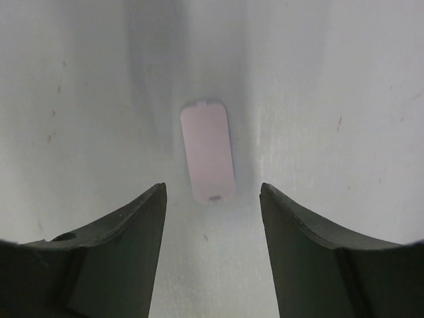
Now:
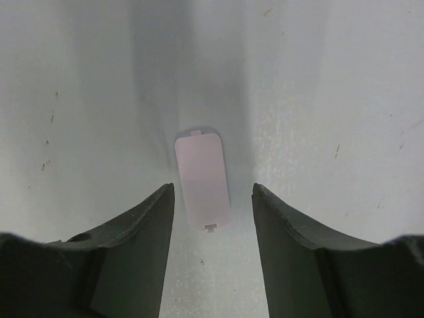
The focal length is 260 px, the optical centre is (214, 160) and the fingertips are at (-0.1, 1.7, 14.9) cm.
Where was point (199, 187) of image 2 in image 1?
[204, 159]
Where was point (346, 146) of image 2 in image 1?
[347, 118]
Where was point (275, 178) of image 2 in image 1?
[278, 150]
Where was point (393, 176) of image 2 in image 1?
[394, 150]
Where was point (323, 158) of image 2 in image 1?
[326, 131]
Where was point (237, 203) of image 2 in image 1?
[242, 175]
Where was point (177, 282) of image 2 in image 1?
[181, 259]
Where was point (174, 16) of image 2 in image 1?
out of view
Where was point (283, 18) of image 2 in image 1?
out of view
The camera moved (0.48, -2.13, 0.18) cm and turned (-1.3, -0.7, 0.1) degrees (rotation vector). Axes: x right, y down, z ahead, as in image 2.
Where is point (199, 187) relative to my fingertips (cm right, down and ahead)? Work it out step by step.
In image 1: (204, 159)
Lens distortion: small
Without the rotation = (204, 159) rotated by (1.3, 0.7, -0.1) degrees = (207, 153)
Disparity in y = 153 - 187 = -34 px
Pixels from centre = 153 - 160 = -7 px
Depth = (focal length * move down - pixels from centre * move ahead) / disparity = (260 * (-2.13) - (-7) * 0.18) / (-34) = (-553.8 - (-1.26)) / (-34) = -552.54 / (-34) = 16.3 cm
Right of the camera = (x - centre x) * depth / focal length = (199 - 214) * 16.3 / 260 = -0.9 cm
Down from the camera = (y - centre y) * depth / focal length = (187 - 160) * 16.3 / 260 = 1.7 cm
From the fingertips = (right, down, depth) - fingertips = (-0.9, 1.7, 16.3) - (-0.1, 1.7, 14.9) = (-0.8, 0.0, 1.4) cm
Between the fingers? maybe
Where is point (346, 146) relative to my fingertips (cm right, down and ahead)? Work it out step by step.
In image 1: (347, 118)
Lens distortion: small
Without the rotation = (347, 118) rotated by (1.3, 0.7, -0.1) degrees = (351, 111)
Disparity in y = 111 - 146 = -35 px
Pixels from centre = 111 - 160 = -49 px
Depth = (focal length * move down - pixels from centre * move ahead) / disparity = (260 * (-2.13) - (-49) * 0.18) / (-35) = (-553.8 - (-8.82)) / (-35) = -544.98 / (-35) = 15.6 cm
Right of the camera = (x - centre x) * depth / focal length = (346 - 214) * 15.6 / 260 = 7.9 cm
Down from the camera = (y - centre y) * depth / focal length = (146 - 160) * 15.6 / 260 = -0.8 cm
From the fingertips = (right, down, depth) - fingertips = (7.9, -0.8, 15.6) - (-0.1, 1.7, 14.9) = (8.0, -2.5, 0.7) cm
Between the fingers? no
